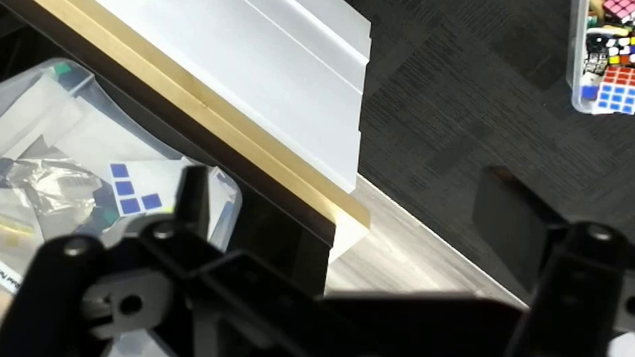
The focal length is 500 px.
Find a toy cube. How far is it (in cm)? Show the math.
Location: (623, 83)
Endpoints: (616, 111), (626, 67)
Apparent span = sqrt((626 - 616)**2 + (111 - 67)**2) = 45 px
Physical span ~ 9.6 cm
Distance = focal length * physical span / apparent span = 500 * 9.6 / 45 = 106.7 cm
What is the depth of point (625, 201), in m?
1.37
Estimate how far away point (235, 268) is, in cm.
9.5
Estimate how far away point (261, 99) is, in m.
0.59
